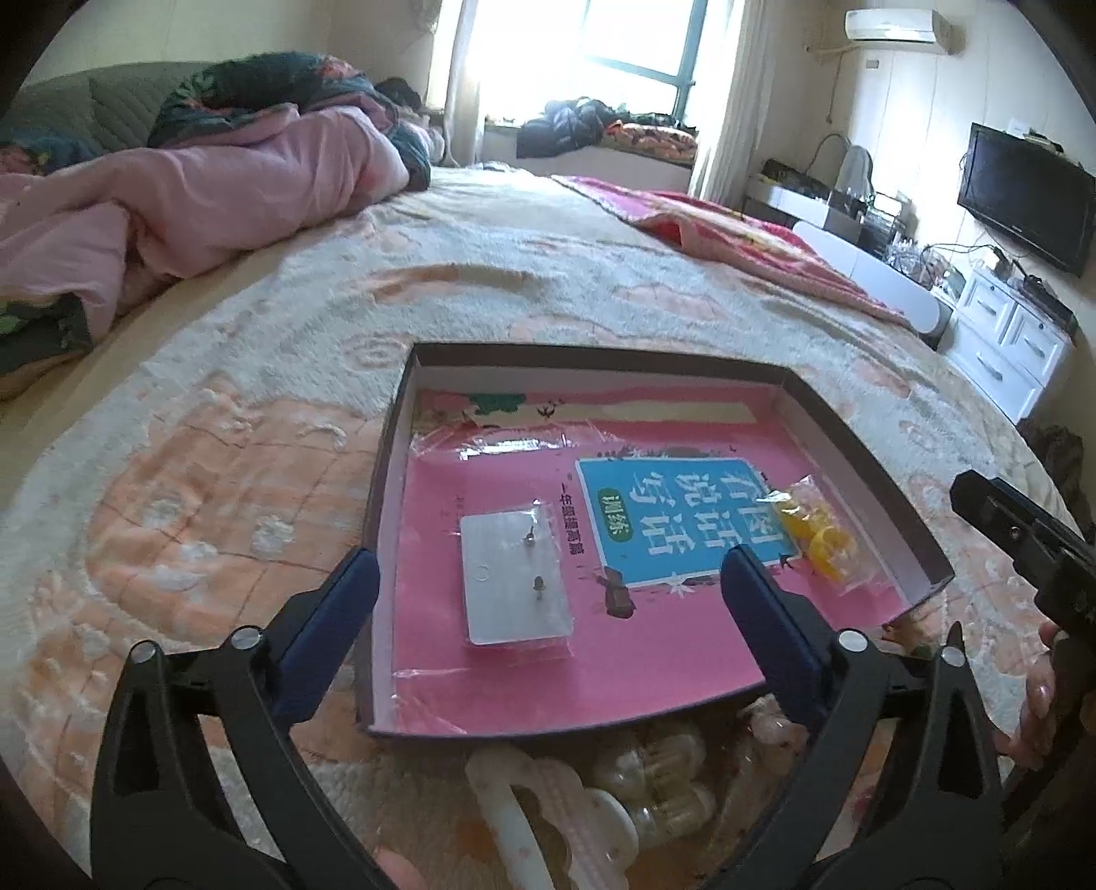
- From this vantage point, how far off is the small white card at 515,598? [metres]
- 0.156 metres.
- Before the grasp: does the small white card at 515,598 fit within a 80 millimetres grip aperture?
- Yep.
